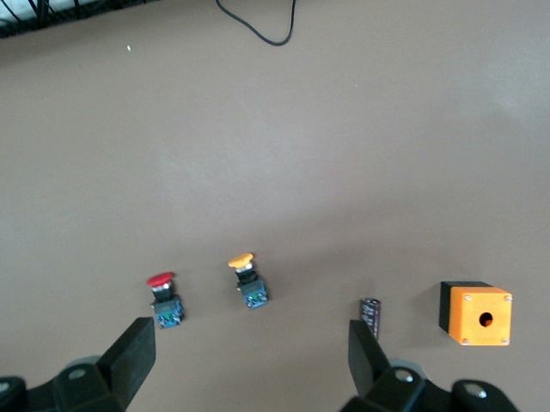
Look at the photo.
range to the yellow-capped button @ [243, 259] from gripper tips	33.8 cm
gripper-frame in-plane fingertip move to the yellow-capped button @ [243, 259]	3.6 cm left, then 5.7 cm down
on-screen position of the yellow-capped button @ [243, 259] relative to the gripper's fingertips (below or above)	Above
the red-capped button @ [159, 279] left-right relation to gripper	Left
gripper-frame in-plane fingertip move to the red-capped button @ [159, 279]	16.5 cm left, then 8.9 cm down
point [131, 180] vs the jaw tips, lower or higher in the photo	Higher
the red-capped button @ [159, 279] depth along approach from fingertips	33.5 cm
